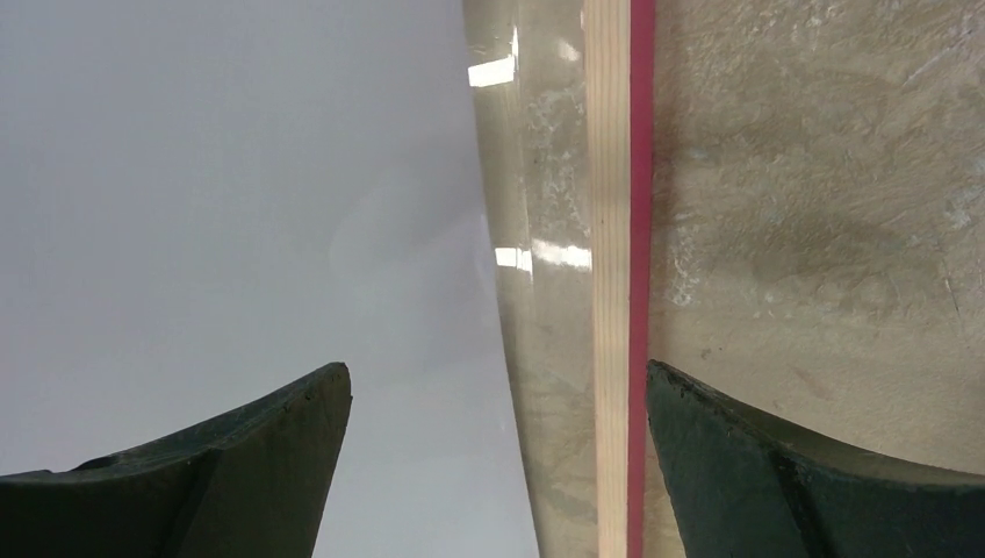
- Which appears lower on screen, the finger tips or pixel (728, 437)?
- pixel (728, 437)
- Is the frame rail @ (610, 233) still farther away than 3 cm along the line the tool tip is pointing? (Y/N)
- Y
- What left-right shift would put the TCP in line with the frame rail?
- right 4.3 cm
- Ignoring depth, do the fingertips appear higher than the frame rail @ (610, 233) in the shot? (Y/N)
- N
